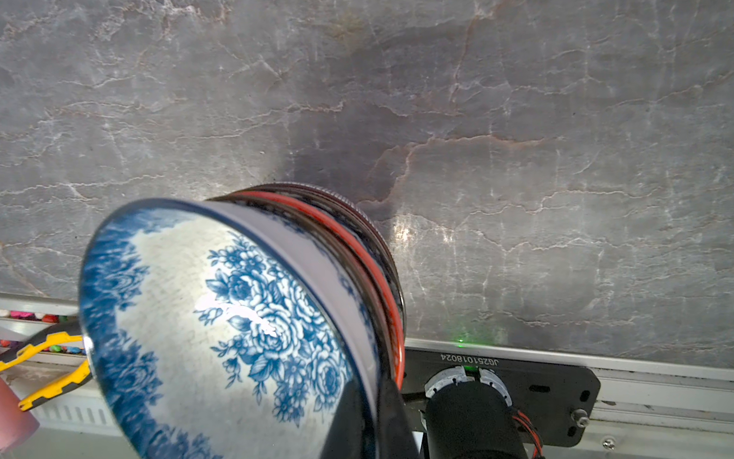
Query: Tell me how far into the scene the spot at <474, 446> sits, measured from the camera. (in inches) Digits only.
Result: 7.6
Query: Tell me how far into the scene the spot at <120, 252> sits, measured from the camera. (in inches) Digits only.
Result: 4.5
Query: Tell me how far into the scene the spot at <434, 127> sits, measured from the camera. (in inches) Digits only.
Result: 7.4
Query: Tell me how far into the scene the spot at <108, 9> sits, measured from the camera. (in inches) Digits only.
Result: 7.0
